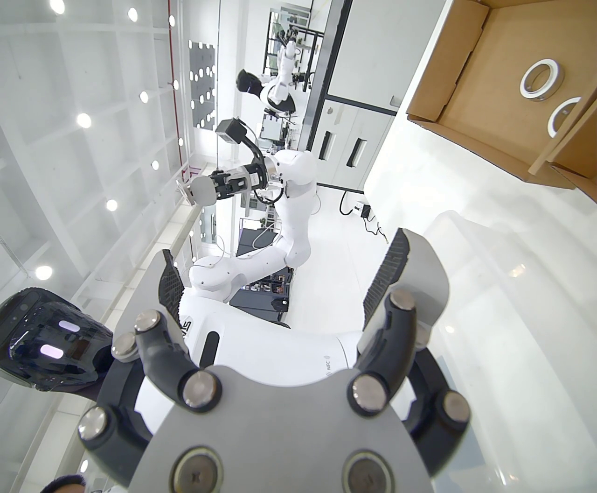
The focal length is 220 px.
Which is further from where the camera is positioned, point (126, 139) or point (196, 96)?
point (196, 96)

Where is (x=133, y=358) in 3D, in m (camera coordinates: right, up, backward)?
(-0.051, -0.040, -0.072)

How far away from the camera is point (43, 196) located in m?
3.308

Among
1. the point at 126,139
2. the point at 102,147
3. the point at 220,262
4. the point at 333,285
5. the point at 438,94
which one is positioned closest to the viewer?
the point at 438,94

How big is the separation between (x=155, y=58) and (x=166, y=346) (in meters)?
7.026

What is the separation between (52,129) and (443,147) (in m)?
5.000

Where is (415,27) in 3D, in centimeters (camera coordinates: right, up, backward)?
(40.9, 67.2, -66.1)

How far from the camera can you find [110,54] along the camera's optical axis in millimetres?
3794

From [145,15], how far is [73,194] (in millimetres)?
3916

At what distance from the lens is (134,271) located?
5.603 m

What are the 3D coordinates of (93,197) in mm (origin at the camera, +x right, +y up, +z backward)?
(-3750, 759, -4216)

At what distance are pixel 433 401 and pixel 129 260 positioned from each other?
6.658 metres

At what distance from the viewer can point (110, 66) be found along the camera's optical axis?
12.707 ft

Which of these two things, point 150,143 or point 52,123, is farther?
point 150,143

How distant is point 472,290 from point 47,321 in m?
0.731

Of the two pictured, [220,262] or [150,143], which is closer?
[220,262]

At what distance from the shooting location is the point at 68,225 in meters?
3.814

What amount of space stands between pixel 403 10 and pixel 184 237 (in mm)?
6545

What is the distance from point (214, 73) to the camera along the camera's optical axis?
19.076 ft

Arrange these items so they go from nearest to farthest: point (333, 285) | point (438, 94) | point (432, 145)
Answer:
point (438, 94), point (432, 145), point (333, 285)

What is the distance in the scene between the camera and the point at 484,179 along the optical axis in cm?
33.0

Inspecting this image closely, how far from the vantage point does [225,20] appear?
16.622 feet

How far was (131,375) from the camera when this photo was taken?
0.070 m
